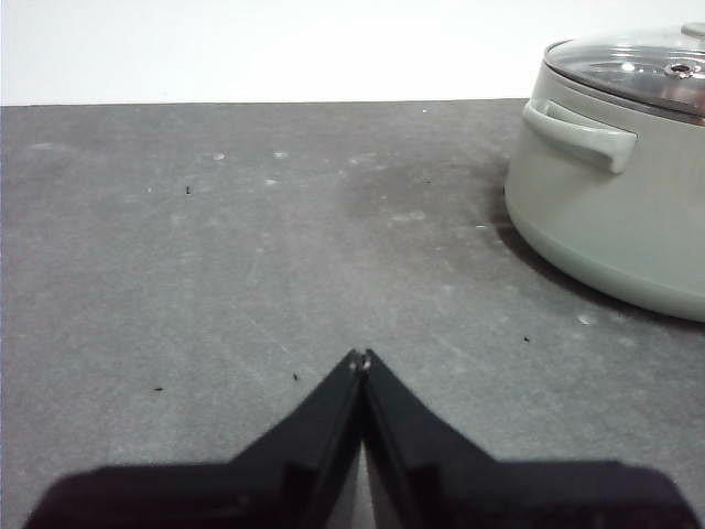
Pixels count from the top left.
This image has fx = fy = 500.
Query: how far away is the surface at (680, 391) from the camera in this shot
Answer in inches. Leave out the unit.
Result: 11.2
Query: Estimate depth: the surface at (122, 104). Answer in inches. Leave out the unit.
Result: 26.3
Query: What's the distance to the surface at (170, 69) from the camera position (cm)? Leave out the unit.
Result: 66.9
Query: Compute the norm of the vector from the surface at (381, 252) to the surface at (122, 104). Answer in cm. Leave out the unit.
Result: 48.0
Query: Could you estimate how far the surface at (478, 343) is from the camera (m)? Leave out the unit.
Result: 0.311
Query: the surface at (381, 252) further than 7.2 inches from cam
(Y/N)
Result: Y.
